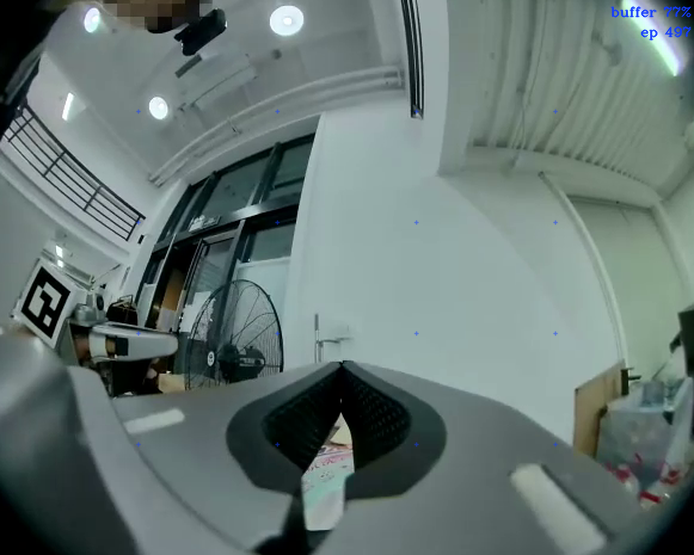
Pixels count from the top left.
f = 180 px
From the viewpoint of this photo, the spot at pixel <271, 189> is 2.30 m away.
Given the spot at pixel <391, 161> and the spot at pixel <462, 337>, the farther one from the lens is the spot at pixel <391, 161>.
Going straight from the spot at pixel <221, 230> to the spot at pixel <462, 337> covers 2.64 m.
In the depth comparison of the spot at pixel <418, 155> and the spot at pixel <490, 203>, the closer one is the spot at pixel <490, 203>.
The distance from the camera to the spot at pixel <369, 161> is 1.47 m.
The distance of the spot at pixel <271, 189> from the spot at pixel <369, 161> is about 1.54 m.
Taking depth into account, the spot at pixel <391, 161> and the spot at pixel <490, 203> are 0.88 m apart.
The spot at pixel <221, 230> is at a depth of 1.99 m.
